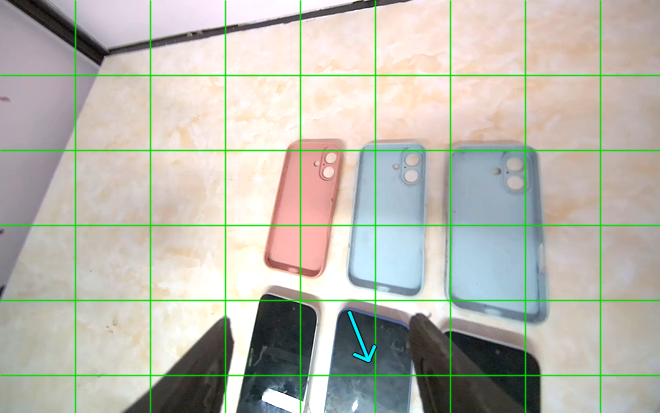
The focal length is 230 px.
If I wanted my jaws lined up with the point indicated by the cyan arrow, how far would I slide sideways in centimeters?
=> right by 4.2 cm
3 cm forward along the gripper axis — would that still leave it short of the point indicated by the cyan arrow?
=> yes
